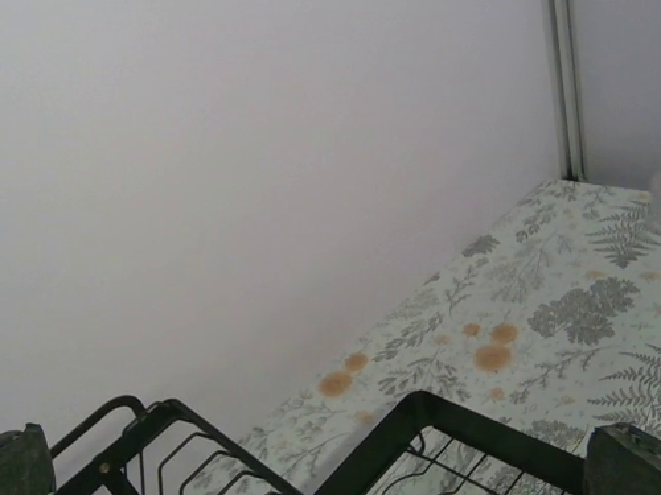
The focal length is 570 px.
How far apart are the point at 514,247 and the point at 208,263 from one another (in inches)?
17.30

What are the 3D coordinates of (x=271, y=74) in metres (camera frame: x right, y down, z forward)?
(-0.058, -0.169, 0.558)

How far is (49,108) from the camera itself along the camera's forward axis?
43.6 cm

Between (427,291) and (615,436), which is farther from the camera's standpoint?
(427,291)

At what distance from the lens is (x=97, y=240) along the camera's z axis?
1.588 ft

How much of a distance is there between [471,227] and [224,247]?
40.0 centimetres

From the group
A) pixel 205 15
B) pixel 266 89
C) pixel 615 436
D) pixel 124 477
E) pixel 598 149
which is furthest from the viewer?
pixel 598 149

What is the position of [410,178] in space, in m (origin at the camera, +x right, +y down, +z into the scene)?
(0.098, -0.085, 0.720)

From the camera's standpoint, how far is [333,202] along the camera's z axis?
2.126 ft

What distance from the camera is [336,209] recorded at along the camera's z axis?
0.654 metres

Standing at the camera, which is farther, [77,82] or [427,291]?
[427,291]

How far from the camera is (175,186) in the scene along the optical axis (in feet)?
1.706

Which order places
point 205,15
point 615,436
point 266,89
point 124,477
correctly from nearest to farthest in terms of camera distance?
point 615,436
point 124,477
point 205,15
point 266,89

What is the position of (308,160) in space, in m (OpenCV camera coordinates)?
(-0.024, -0.093, 0.612)

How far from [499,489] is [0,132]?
19.81 inches

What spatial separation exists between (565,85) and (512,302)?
37.0 centimetres

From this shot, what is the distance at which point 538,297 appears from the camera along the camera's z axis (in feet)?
2.280

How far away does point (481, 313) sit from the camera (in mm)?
704

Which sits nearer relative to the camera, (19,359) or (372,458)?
(19,359)

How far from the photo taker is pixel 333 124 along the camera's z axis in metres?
0.621

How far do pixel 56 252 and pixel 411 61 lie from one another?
44.4 centimetres

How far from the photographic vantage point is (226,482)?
59.7cm
